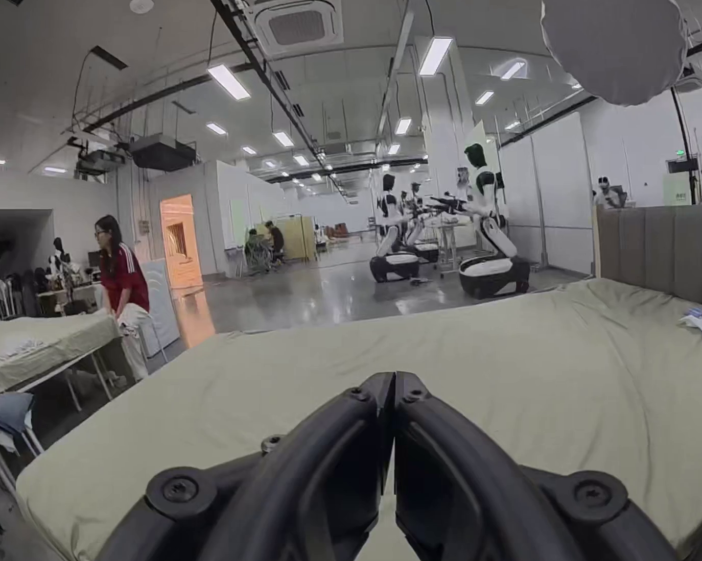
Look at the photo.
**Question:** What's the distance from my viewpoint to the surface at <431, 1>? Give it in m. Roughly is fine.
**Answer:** 3.7

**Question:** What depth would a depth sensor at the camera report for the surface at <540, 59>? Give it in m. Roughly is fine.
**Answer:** 5.2

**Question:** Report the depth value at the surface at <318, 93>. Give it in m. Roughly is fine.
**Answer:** 7.1

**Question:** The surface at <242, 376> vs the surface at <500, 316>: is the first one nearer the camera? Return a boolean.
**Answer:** true

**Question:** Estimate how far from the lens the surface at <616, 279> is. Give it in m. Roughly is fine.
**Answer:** 1.0

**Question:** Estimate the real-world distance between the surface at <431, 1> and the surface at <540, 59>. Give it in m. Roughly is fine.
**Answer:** 4.1

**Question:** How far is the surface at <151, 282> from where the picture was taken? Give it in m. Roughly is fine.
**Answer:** 2.4

